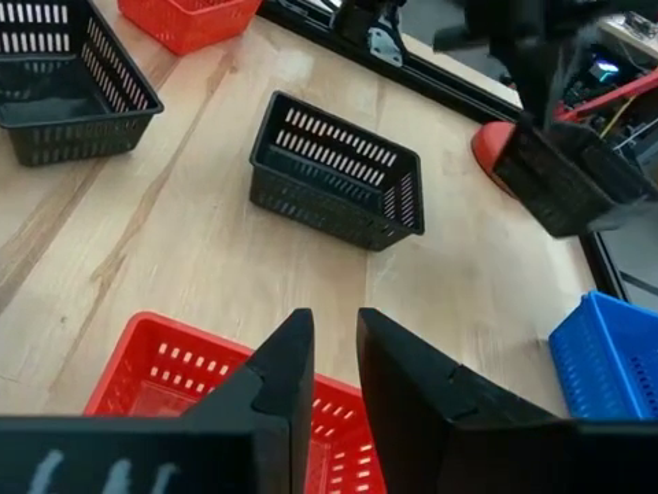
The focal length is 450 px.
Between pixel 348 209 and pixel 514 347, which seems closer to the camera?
pixel 348 209

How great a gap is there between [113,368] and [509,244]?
0.44 m

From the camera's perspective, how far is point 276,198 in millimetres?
364

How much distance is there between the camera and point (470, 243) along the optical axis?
1.593ft

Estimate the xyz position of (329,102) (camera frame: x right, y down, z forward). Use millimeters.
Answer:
(0, -171, 533)

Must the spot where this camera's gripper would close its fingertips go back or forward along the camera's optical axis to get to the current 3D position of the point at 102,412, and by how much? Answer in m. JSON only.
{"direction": "forward", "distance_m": 0.079}

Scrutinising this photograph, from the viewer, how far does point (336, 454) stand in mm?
264

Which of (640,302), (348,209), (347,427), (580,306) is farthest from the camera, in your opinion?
(640,302)

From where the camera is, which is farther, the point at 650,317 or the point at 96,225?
the point at 650,317

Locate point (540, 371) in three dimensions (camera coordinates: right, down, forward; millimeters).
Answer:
(189, 112, 415)

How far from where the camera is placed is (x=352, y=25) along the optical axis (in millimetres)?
599

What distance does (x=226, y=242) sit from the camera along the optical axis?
0.34m

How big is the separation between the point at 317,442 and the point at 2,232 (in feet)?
0.79

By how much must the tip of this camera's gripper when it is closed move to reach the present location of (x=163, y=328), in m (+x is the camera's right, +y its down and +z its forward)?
(-0.084, 0.021, 0.108)

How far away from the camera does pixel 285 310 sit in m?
0.33

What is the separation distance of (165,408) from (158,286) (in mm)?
85

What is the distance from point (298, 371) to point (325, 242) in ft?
1.05

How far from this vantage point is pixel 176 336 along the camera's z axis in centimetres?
22.1

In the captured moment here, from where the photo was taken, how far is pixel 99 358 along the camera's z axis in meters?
0.25

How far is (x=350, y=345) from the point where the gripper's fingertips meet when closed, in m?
0.24

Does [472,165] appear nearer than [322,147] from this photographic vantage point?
No

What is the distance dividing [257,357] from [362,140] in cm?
37.3

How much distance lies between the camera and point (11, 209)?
28.0 cm

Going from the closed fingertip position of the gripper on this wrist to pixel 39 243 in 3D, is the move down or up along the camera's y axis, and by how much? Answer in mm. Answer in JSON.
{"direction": "up", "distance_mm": 22}

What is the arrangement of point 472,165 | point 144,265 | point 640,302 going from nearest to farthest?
point 144,265 < point 472,165 < point 640,302

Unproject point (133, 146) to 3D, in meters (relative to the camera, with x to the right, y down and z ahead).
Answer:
(-0.156, -0.081, 0.345)

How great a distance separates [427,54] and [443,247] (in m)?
0.41
